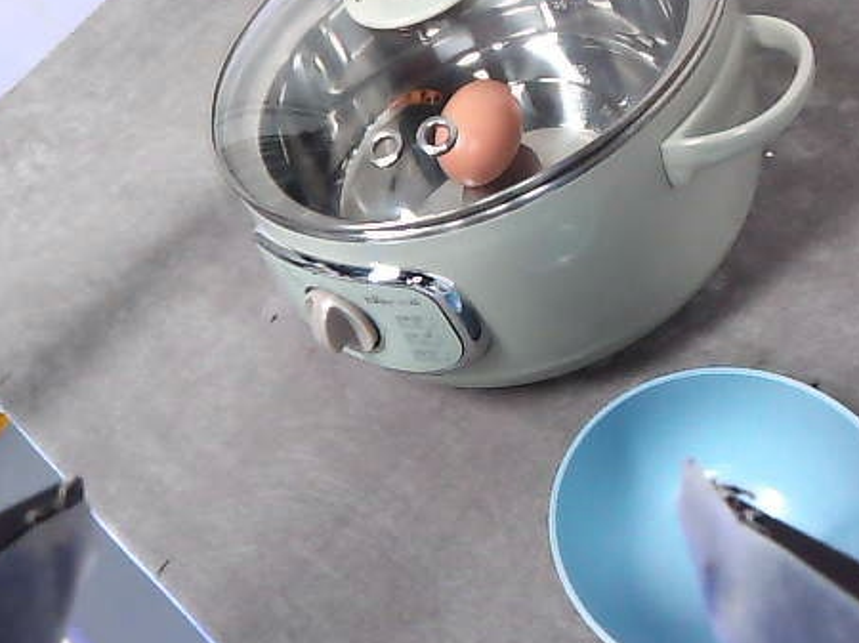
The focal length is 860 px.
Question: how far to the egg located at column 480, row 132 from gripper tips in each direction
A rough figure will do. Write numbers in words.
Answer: Forty-two millimetres right, fourteen millimetres up, three hundred five millimetres forward.

